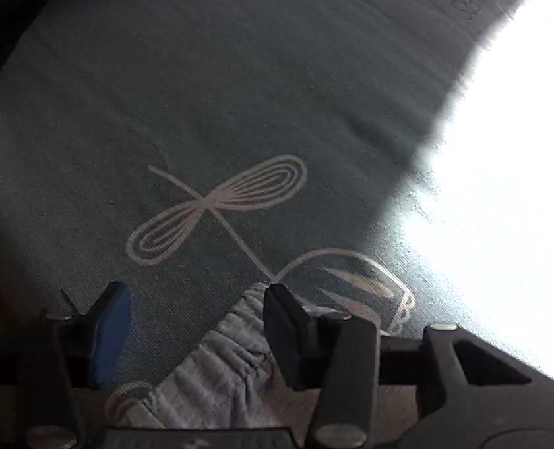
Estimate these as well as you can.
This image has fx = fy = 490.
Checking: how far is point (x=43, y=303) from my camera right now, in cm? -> 22.1 cm
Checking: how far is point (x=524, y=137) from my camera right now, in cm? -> 38.0 cm
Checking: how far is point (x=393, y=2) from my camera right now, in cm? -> 43.0 cm
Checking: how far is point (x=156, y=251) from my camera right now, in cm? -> 25.0 cm
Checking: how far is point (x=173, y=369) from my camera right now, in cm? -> 22.2 cm
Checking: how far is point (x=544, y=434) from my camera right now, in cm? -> 6.3 cm
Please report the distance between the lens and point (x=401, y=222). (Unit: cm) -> 30.1 cm
